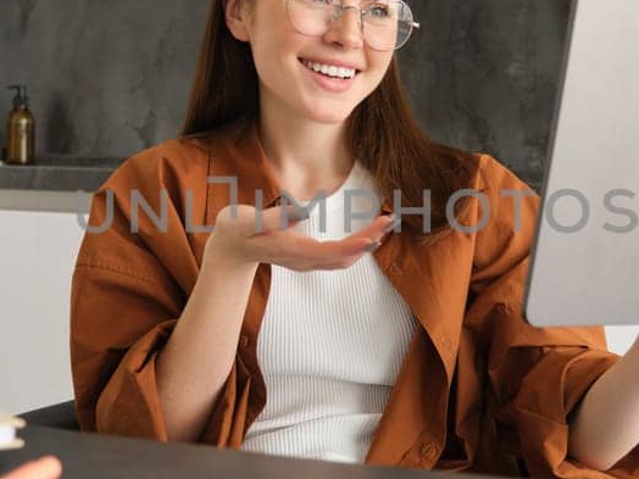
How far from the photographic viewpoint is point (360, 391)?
3.78 feet

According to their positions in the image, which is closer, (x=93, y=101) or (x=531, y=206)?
(x=531, y=206)

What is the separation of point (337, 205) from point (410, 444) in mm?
268

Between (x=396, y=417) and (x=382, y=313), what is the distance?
0.11 meters

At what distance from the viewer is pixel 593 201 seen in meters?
0.70

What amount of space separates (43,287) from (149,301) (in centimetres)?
109

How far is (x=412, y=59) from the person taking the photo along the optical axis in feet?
8.60

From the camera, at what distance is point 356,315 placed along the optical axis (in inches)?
46.2

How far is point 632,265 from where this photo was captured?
0.76 meters

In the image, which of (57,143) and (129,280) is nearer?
(129,280)

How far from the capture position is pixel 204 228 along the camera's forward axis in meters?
1.18

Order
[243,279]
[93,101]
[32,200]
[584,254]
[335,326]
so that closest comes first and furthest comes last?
[584,254] < [243,279] < [335,326] < [32,200] < [93,101]

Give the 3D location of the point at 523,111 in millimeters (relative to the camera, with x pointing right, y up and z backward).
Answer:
(417, 261, -2574)

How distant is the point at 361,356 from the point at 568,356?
0.19 m

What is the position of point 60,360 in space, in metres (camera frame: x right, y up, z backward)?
(-0.44, -0.21, -2.19)

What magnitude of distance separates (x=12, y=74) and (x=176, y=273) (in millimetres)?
1924

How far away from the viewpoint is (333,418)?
113cm

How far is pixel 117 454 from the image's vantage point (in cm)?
57

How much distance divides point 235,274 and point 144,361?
0.48ft

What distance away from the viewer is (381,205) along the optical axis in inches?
49.0

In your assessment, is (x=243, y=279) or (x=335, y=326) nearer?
(x=243, y=279)

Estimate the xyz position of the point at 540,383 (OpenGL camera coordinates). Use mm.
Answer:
(188, -122, -1079)

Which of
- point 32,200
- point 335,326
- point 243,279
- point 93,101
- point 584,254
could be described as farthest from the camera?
point 93,101
